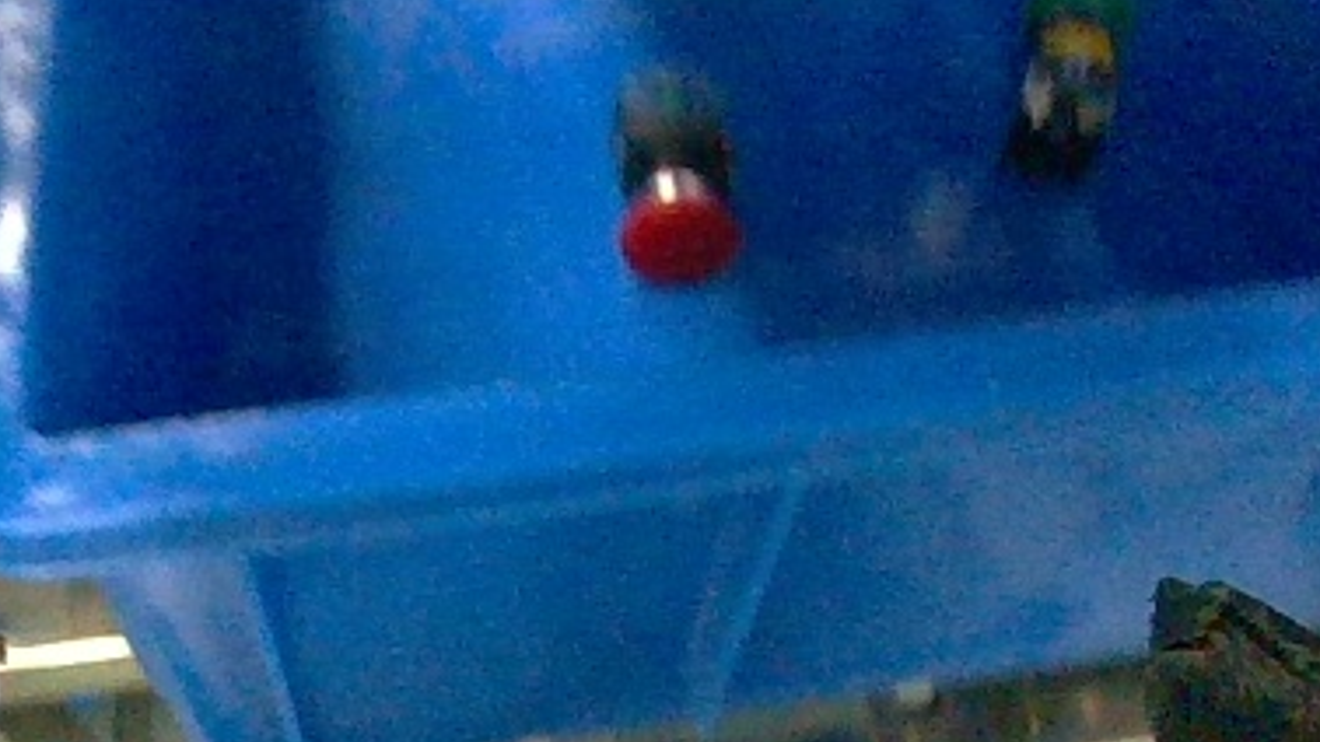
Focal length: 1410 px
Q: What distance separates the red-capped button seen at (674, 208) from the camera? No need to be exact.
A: 18 inches
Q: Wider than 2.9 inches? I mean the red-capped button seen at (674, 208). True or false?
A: false
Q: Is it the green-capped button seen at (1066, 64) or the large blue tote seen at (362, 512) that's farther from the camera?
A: the green-capped button
